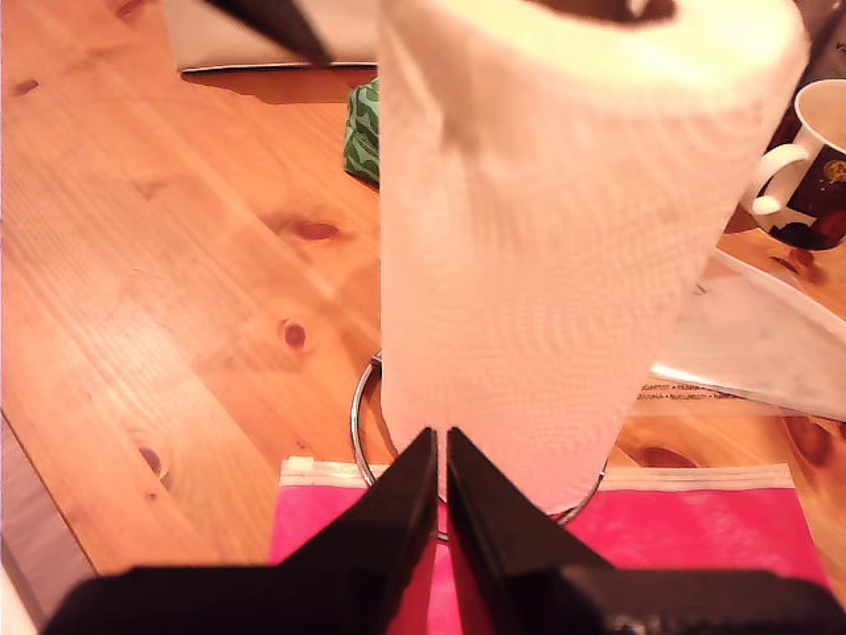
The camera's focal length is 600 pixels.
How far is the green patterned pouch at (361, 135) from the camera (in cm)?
38.9
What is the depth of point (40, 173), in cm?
41.8
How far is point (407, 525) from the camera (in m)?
0.088
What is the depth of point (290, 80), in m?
0.493
